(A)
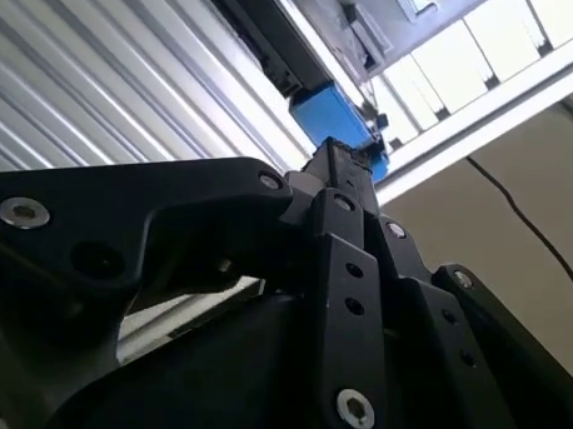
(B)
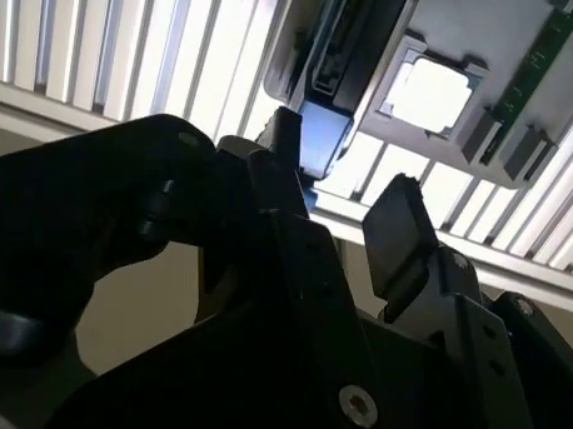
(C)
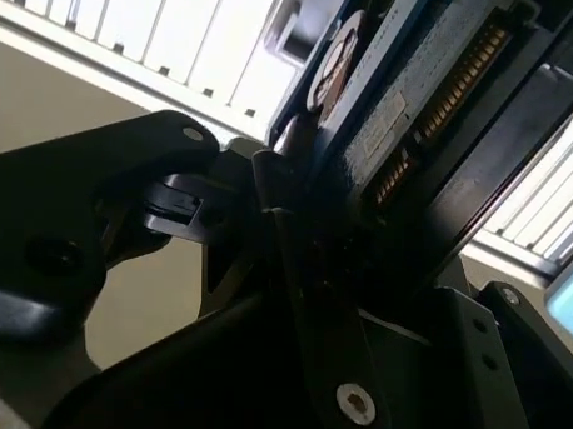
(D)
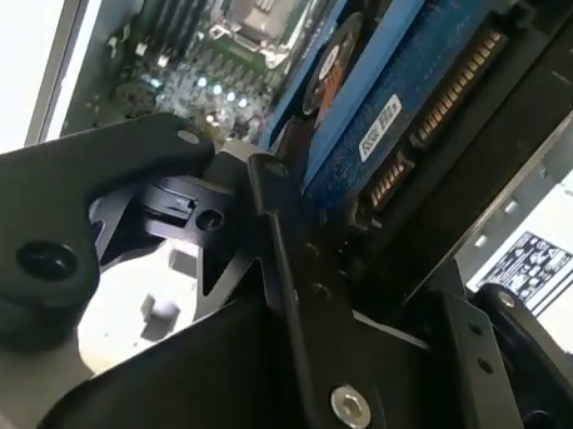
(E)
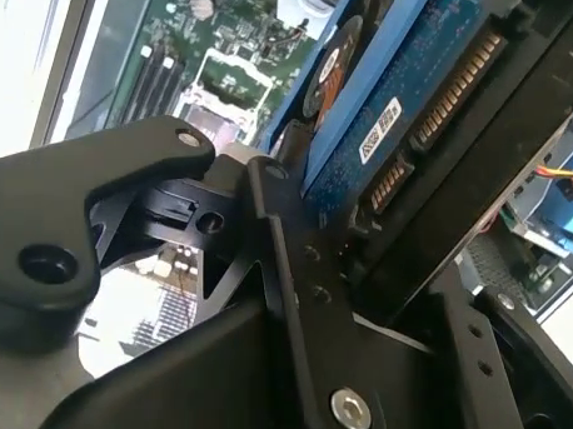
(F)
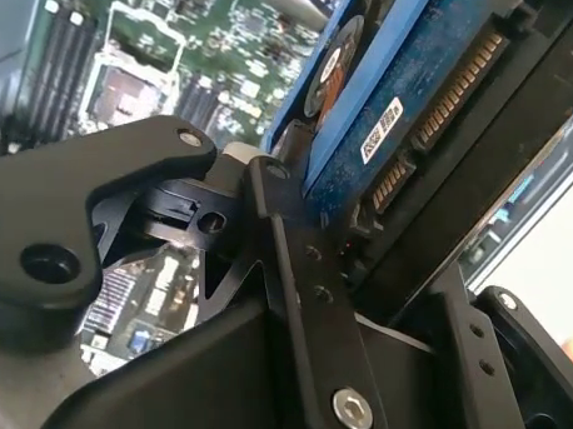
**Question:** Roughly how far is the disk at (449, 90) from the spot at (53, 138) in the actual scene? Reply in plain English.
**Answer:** That's roughly 48 centimetres.

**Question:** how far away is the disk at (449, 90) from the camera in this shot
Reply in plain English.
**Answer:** About 9 centimetres.

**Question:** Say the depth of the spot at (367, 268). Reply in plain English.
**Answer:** Close to 10 centimetres.

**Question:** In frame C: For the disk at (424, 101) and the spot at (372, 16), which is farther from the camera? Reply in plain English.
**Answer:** I'd go with the spot at (372, 16).

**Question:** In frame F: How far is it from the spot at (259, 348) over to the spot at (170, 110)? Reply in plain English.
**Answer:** It's about 43 centimetres.

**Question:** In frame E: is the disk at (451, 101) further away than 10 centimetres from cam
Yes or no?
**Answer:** No.

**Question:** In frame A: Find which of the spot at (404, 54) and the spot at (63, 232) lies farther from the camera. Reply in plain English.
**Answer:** The spot at (404, 54) is more distant.

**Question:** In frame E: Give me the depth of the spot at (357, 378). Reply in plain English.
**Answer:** About 7 centimetres.

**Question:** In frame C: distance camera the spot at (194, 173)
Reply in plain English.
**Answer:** Maybe 10 centimetres.

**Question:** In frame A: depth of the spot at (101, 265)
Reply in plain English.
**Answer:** I'd say 7 centimetres.

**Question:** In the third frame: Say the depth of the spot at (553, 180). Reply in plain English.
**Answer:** 45 centimetres, roughly.

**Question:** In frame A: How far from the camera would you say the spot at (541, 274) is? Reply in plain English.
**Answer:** Estimated at 132 centimetres.

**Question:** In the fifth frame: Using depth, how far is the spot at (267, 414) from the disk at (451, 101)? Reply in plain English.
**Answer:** Straight line: 6 centimetres.

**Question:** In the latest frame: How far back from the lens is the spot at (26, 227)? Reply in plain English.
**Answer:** The camera is 7 centimetres from the spot at (26, 227).

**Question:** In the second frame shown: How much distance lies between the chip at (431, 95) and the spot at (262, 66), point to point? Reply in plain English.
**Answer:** It's about 11 centimetres.

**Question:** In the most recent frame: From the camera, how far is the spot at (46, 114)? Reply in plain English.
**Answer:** The spot at (46, 114) sits about 48 centimetres away.

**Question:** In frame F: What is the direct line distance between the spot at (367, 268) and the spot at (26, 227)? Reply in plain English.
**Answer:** Estimated: 6 centimetres.

